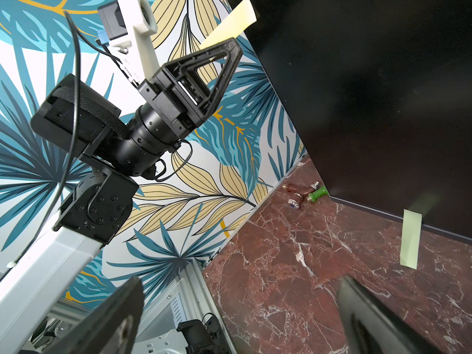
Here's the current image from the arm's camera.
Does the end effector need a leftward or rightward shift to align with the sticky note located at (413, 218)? right
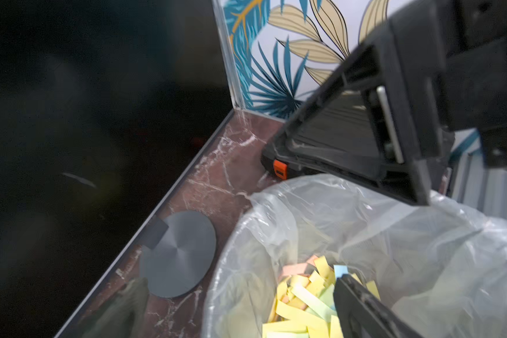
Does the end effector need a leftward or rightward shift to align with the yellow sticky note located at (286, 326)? right
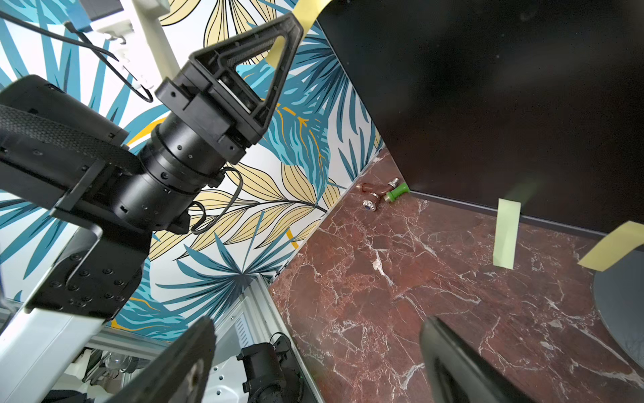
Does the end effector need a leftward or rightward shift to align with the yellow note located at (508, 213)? right
